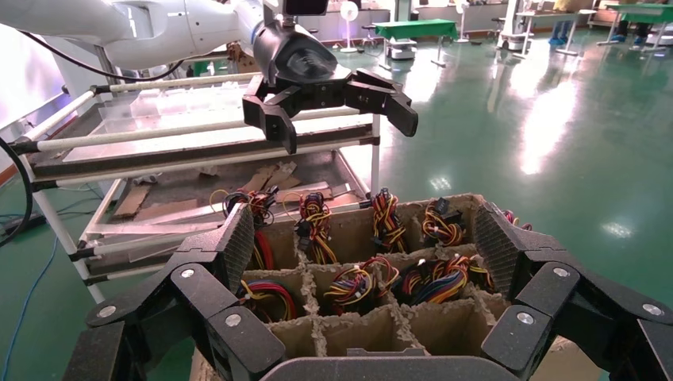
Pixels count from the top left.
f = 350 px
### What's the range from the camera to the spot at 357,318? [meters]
0.381 m.

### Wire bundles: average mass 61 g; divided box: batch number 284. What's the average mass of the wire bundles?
61 g

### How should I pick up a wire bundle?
Grip the bundle gently around its middle and lift it straight up so it doesn't snag on the dividers.

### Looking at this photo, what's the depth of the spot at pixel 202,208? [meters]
1.395 m.

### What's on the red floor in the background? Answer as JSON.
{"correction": "The floor is green, not red", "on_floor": "tables and other furniture"}

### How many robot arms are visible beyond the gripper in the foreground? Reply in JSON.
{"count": 1}

